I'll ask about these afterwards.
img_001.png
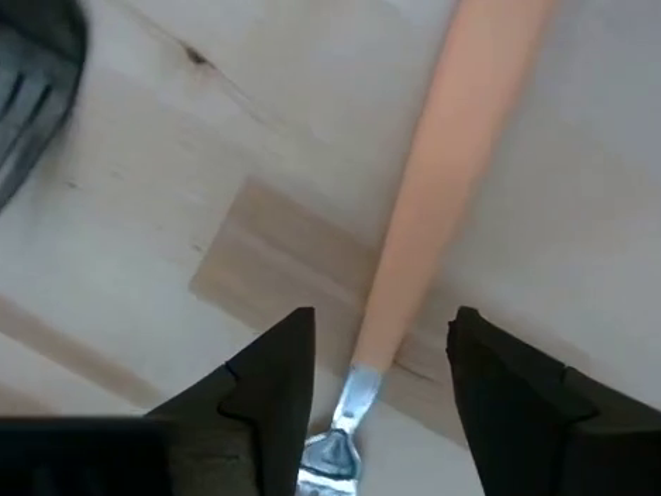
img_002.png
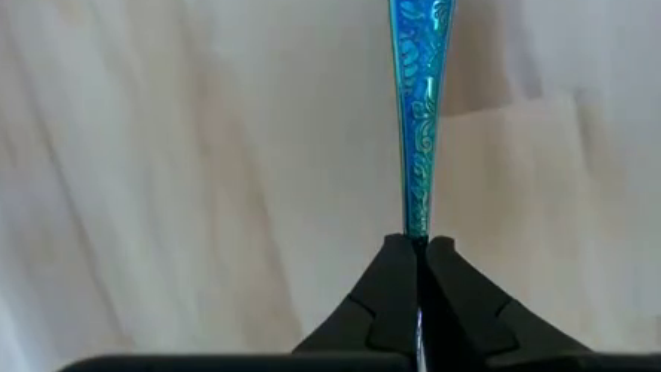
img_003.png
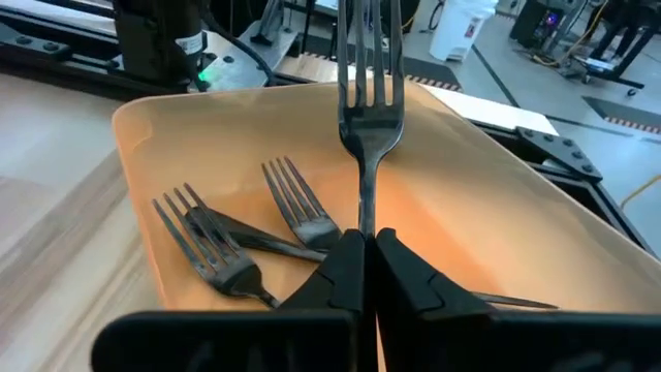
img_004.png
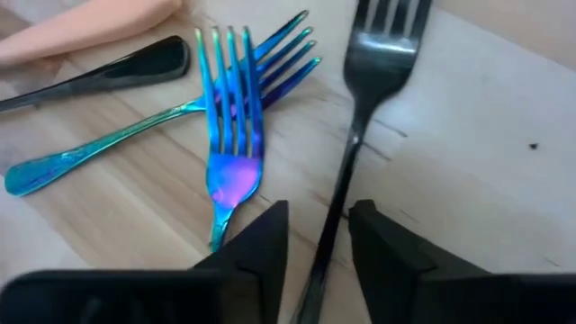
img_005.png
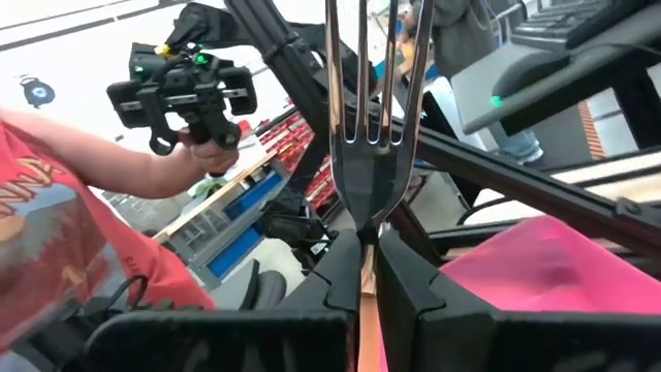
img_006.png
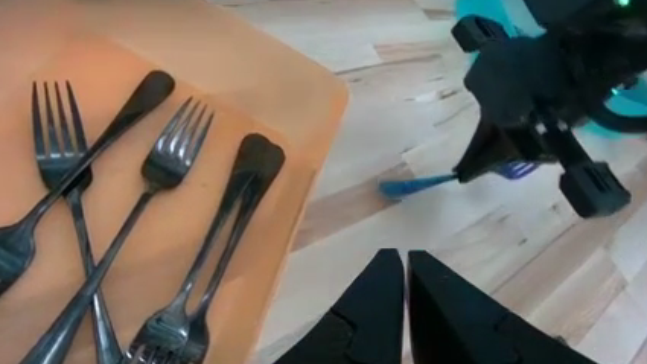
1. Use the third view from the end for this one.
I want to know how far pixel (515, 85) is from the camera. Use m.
0.086 m
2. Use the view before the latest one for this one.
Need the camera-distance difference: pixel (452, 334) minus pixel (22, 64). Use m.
-2.268 m
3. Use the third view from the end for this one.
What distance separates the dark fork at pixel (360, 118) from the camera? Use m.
0.097 m
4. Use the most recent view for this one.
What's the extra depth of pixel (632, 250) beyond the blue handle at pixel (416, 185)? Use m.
0.100 m
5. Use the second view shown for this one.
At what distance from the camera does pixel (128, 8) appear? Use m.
0.124 m
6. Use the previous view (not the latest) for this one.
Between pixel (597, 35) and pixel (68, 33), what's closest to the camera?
Pixel (597, 35)
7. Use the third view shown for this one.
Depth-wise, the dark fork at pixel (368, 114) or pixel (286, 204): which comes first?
The dark fork at pixel (368, 114)
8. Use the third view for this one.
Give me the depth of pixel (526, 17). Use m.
3.386 m
